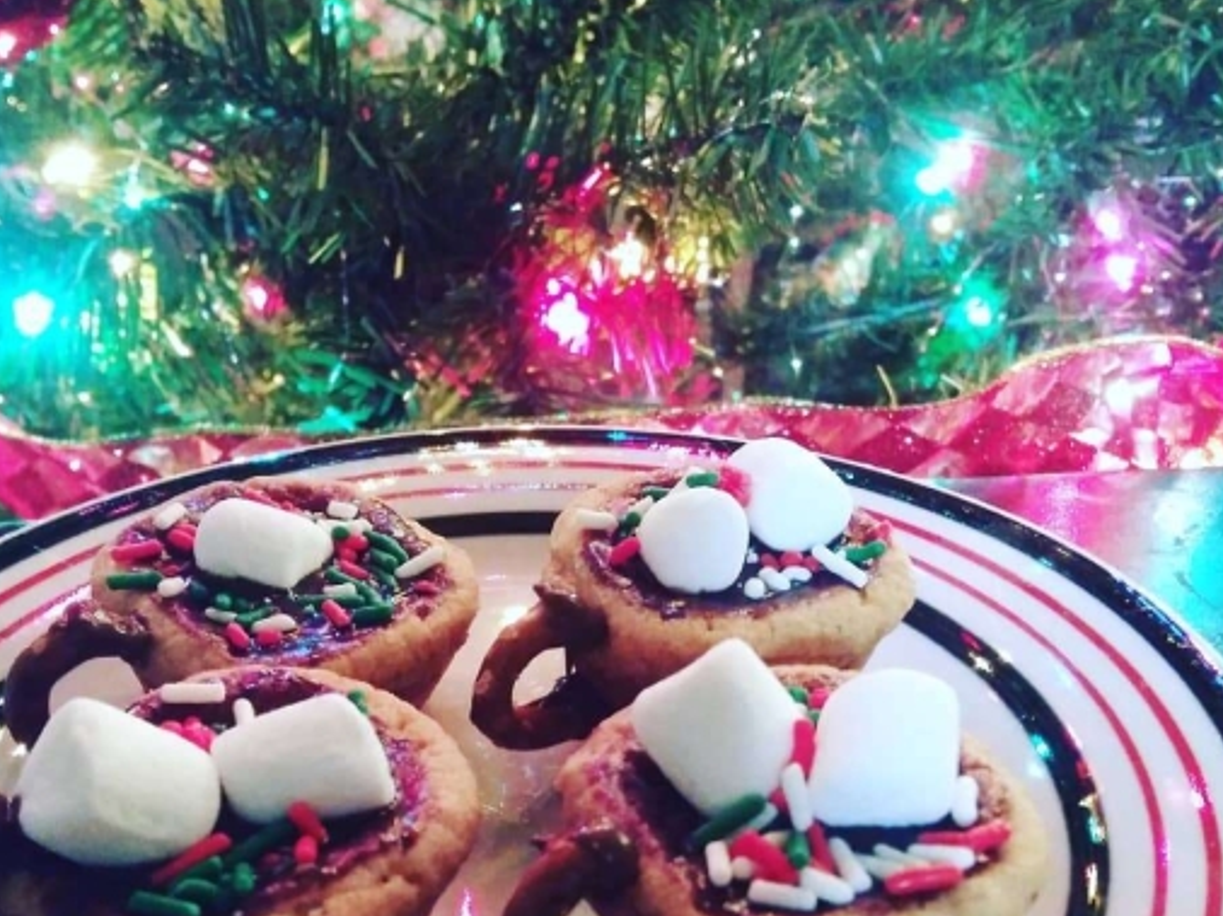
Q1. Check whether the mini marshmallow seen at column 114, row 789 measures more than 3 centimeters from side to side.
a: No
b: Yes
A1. a: No

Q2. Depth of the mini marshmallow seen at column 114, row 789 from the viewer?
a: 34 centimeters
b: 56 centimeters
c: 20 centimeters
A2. c: 20 centimeters

